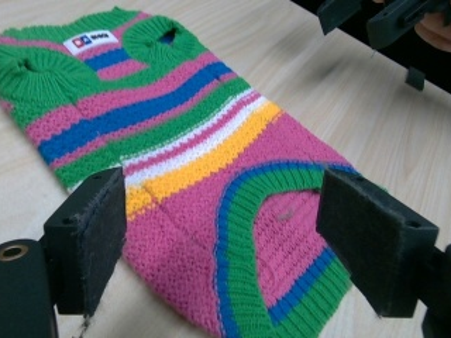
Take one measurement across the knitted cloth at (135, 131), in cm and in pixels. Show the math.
Physical size: about 26.6 cm
Endpoints: (11, 29), (339, 299)
Apparent size = sqrt((339 - 11)^2 + (299 - 29)^2) = 425 px
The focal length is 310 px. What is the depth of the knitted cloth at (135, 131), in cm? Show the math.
Depth = focal length * physical size / apparent size = 310 * 26.6 / 425 = 19.4 cm
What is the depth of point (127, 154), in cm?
17.5
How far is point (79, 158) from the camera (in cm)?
16.4
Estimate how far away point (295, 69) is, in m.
0.297
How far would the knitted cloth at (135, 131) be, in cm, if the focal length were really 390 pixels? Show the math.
Depth = focal length * physical size / apparent size = 390 * 26.6 / 425 = 24.4 cm
